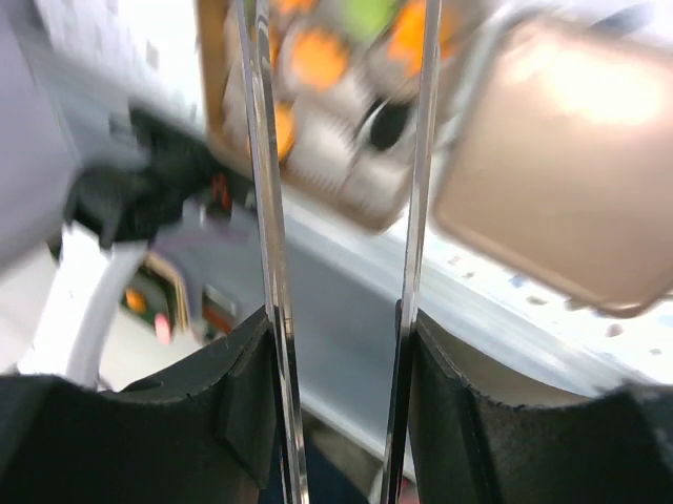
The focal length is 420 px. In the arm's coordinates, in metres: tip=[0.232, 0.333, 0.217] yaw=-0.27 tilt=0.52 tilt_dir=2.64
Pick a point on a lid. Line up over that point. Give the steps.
Lid: at (557, 184)
Spot straight below the gripper: (492, 102)
Error right in the image ≈ 0.058 m
Error up in the image ≈ -0.049 m
Image right, in the arm's axes = (cos(yaw), sin(yaw)) = (cos(-0.27), sin(-0.27)) = (0.964, -0.267)
Image up, in the arm's axes = (-sin(yaw), cos(yaw)) = (0.267, 0.964)
Move = error right · image right + error up · image up = 0.058 · (0.964, -0.267) + (-0.049) · (0.267, 0.964) = (0.043, -0.063) m
New position = tip + move = (0.232, 0.333) + (0.043, -0.063) = (0.275, 0.270) m
Distance to move = √(0.043² + (-0.063)²) = 0.076 m
Lined up already (within 0.02 m)? 0.076 ≥ 0.02, so no
